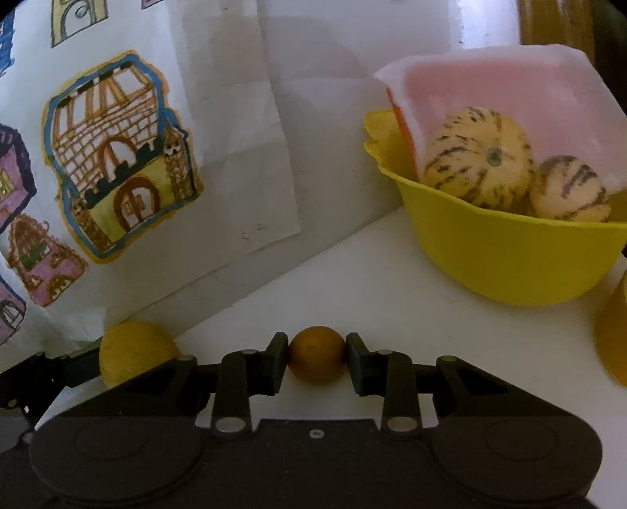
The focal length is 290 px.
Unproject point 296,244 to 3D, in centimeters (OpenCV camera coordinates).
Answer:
(-1.6, -2.0, 21.9)

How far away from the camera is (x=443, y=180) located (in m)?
0.110

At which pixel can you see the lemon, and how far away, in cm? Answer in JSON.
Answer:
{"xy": [135, 351], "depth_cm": 13.3}

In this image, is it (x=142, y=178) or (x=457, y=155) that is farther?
(x=142, y=178)

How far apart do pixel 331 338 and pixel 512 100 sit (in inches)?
6.31

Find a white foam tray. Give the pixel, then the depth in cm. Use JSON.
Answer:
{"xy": [509, 90], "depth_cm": 11.3}

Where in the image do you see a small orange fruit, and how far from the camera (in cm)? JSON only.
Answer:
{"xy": [316, 355], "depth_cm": 12.6}

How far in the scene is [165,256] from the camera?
0.521 feet

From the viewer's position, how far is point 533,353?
136 mm

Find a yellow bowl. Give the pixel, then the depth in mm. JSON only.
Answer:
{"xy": [509, 267], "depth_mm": 120}

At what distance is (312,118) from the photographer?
0.573ft

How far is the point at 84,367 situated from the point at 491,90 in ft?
1.025

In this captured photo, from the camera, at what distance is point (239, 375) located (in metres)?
0.078

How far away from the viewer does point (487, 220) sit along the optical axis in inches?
3.91

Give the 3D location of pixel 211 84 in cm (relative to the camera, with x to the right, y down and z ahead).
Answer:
(-5.7, -10.0, 12.7)

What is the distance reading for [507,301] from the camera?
0.488 ft

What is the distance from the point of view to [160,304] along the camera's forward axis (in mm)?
171

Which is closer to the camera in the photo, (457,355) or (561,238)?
(561,238)

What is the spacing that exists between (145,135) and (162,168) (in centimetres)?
2.1

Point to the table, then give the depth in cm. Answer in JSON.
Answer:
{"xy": [392, 296], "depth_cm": 19.1}

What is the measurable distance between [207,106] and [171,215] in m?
0.064

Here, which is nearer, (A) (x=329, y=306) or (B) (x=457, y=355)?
(B) (x=457, y=355)
